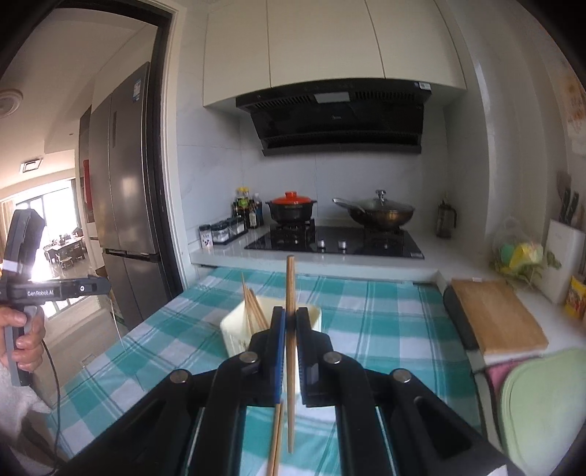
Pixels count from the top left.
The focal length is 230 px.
Not the length, the width: how wide is the red-lidded pot at (291, 209)?
A) 4 inches
B) 8 inches
C) 15 inches
B) 8 inches
I want to know how far the red-lidded pot at (291, 209) is from the wok at (381, 214).
A) 30 inches
B) 16 inches
B) 16 inches
How far away does the wok at (381, 214) sit from the point where this was shot?
A) 97 inches
B) 57 inches
C) 167 inches
D) 33 inches
D) 33 inches
